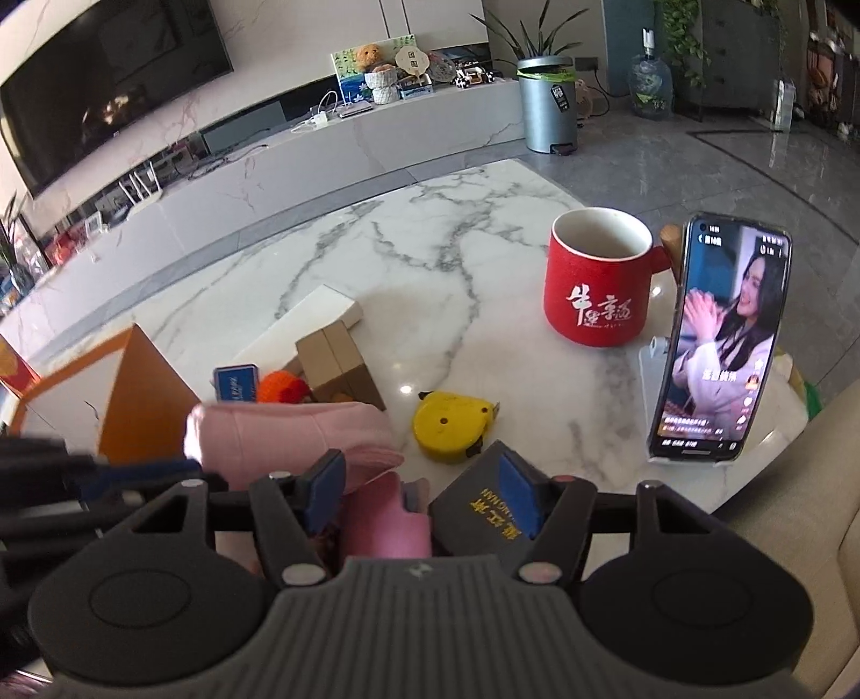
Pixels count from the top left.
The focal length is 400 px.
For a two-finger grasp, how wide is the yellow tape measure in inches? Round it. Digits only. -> 2
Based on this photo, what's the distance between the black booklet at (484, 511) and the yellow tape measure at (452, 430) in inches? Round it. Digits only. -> 3
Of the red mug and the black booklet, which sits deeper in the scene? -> red mug
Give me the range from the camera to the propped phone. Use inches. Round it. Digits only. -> 7
